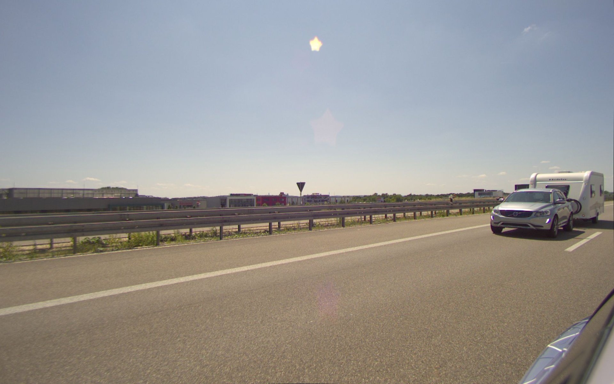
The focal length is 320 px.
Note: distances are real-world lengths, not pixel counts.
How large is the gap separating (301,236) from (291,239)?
28.4 inches

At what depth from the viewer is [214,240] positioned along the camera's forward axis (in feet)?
31.3

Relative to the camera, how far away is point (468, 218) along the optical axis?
56.4 feet

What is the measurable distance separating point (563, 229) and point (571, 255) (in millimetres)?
6268

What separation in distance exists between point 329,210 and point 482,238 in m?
7.86

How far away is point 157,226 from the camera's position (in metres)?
9.10

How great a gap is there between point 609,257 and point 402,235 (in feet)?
16.4

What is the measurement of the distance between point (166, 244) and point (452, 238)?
864 centimetres

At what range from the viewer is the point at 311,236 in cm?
1038

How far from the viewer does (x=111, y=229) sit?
8360 mm

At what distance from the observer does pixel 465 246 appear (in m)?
8.59

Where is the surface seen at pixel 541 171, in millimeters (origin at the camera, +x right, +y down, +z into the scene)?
(12165, -831, 16162)

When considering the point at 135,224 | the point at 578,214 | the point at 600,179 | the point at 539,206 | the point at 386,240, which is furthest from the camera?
the point at 600,179

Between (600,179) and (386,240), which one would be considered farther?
(600,179)

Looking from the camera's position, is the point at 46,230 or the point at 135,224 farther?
the point at 135,224

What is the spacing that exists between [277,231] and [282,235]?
8.25 feet

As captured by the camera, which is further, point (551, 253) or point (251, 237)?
point (251, 237)

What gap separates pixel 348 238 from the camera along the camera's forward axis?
32.8ft

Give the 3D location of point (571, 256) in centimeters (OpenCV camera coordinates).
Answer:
(611, 150, 721)

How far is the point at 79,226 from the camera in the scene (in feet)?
25.9

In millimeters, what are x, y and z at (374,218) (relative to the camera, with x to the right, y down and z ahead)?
(4134, 1698, 18408)

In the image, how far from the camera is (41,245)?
367 inches

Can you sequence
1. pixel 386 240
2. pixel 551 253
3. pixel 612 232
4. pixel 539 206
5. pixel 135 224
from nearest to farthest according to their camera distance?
1. pixel 551 253
2. pixel 135 224
3. pixel 386 240
4. pixel 539 206
5. pixel 612 232
